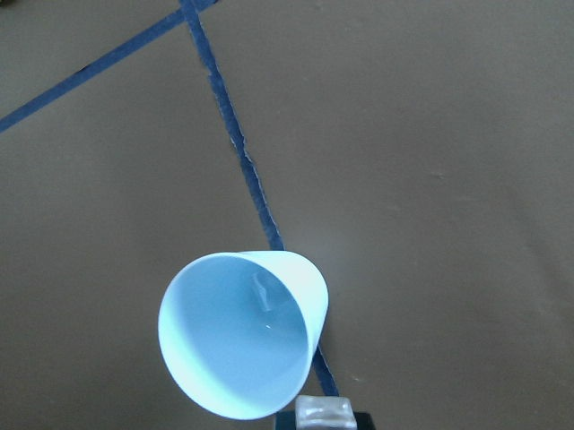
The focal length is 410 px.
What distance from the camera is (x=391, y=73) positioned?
240 mm

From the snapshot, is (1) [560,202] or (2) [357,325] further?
(2) [357,325]

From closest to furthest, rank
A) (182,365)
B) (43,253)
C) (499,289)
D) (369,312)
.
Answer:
(182,365) → (499,289) → (369,312) → (43,253)

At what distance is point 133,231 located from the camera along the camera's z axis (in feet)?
0.977

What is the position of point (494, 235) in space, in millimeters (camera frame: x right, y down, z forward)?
(114, 12, 229)

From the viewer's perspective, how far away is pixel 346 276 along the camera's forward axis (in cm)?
25.4

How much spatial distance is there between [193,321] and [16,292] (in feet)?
0.677

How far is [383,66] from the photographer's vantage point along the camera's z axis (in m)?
0.242

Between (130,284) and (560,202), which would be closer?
(560,202)

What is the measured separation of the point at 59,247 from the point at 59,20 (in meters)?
0.171

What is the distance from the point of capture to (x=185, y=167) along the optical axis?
28.3 cm

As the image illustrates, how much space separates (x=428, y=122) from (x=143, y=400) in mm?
272

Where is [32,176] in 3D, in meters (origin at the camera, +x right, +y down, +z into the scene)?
(-0.199, -0.029, 0.323)

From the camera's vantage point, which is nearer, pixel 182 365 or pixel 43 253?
pixel 182 365

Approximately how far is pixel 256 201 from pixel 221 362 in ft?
0.332

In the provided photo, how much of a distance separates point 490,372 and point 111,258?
25.9 centimetres

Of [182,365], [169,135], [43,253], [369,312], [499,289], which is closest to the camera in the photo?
[182,365]

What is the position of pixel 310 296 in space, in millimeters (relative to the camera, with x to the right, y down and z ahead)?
(11, 40, 203)

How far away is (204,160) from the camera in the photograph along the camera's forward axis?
27.8 centimetres

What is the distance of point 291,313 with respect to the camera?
255 mm

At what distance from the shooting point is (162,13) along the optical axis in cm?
28.2

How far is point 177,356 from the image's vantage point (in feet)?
0.662

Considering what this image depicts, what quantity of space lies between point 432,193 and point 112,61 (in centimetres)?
23.7
